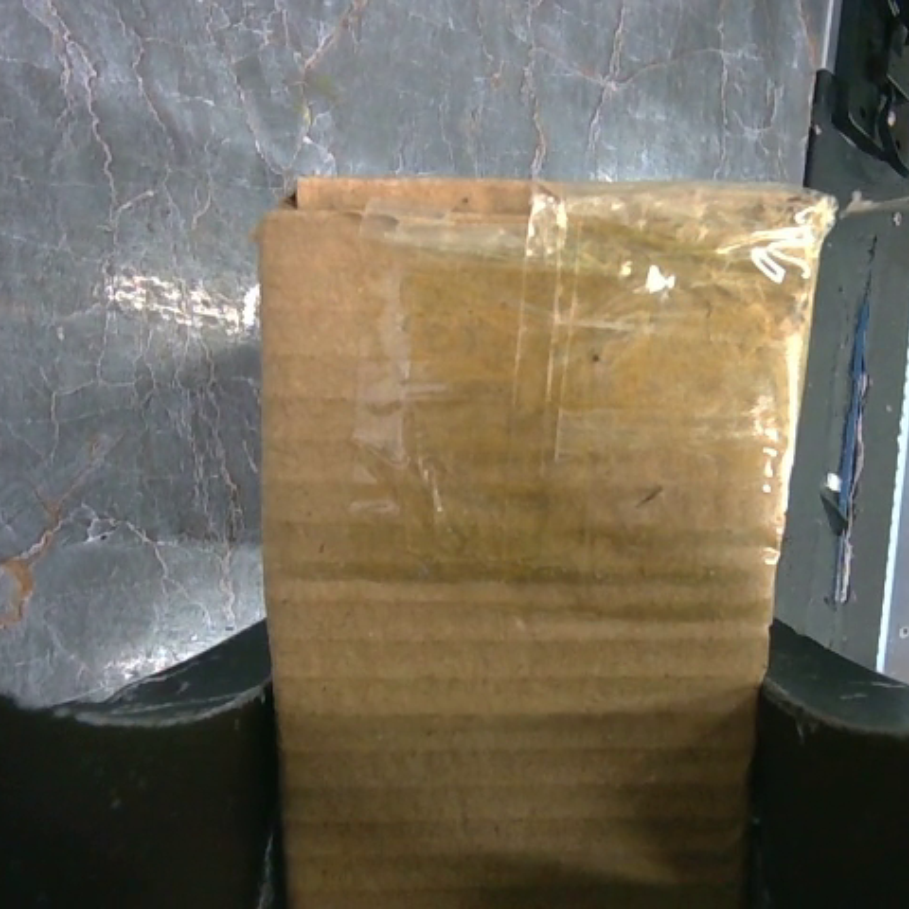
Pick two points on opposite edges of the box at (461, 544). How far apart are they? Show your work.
Real span ≈ 5.0 cm
Endpoints: (266, 544), (779, 544)
Apparent span = 779 − 266 = 513 px
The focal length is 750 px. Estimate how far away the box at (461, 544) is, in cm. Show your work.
Distance = focal length × real span / apparent span = 750 × 5.0 / 513 = 7.3 cm
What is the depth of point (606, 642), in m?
0.072
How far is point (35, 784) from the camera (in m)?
0.032
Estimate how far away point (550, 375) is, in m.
0.068
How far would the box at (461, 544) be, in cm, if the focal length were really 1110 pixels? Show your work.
Distance = focal length × real span / apparent span = 1110 × 5.0 / 513 = 10.8 cm
